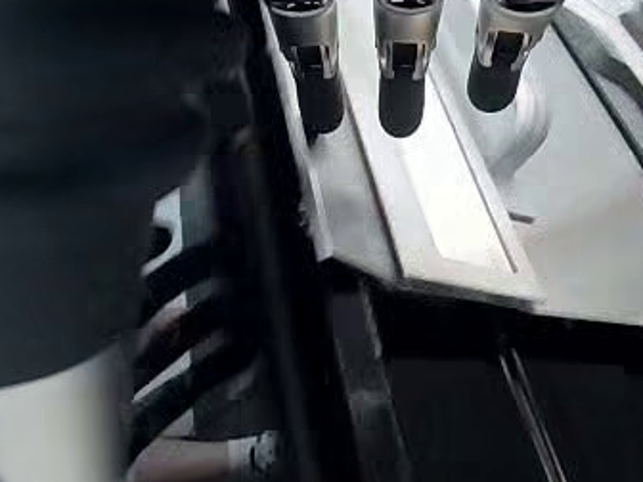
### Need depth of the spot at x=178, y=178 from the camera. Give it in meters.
About 0.067 meters.

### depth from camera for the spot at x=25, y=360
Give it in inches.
It's 2.6 inches away.

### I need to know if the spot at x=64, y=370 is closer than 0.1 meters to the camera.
yes

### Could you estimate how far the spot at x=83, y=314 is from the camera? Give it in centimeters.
Its depth is about 6.7 centimeters.

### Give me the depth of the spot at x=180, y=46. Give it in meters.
Around 0.057 meters.

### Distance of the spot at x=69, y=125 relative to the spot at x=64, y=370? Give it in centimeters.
Straight line: 3.1 centimeters.

